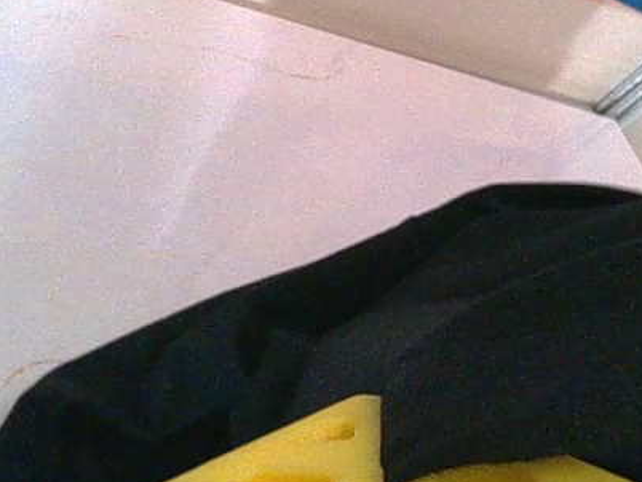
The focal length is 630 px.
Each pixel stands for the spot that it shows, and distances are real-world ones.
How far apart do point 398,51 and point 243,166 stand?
0.29m

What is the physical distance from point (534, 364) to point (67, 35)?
15.31 inches

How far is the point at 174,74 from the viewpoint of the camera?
419mm

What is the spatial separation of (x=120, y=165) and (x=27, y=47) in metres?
0.09

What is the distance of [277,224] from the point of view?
396 millimetres

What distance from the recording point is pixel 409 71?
0.58 metres

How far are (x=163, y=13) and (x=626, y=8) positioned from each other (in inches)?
20.04

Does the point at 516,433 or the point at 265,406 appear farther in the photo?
the point at 265,406

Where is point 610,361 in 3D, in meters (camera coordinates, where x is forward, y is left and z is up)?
(0.072, -0.034, -0.014)

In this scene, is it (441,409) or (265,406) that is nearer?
(441,409)

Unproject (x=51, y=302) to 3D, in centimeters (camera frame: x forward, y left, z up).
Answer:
(30.2, 12.2, -2.8)

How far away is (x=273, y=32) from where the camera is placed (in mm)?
501

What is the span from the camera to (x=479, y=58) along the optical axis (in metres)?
0.66

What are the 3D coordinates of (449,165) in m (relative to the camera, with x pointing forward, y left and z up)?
(0.531, -0.111, 0.065)

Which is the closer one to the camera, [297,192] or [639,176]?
[297,192]

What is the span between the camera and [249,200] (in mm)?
395

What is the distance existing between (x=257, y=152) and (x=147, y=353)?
165 millimetres

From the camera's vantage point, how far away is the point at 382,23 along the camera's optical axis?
57.8 cm

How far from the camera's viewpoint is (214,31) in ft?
1.52

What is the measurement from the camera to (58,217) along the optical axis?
1.066 feet

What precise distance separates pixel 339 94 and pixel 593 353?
45.0cm

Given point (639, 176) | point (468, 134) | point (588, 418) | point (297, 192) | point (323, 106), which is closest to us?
point (588, 418)

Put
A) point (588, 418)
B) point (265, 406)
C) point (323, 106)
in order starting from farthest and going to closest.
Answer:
point (323, 106) > point (265, 406) > point (588, 418)
